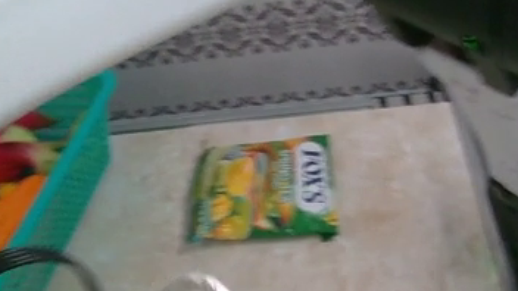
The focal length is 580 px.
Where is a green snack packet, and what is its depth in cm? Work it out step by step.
Location: (264, 191)
Edge pixels: (192, 191), (333, 187)
Span in the image = √((333 − 192)² + (191 − 187)²) = 141 px
Physical span ≈ 14.6 cm
Distance = focal length × physical span / span in the image = 580 × 14.6 / 141 = 60.1 cm
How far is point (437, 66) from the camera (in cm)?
27.1
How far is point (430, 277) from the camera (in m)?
0.517
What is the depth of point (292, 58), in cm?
73.7
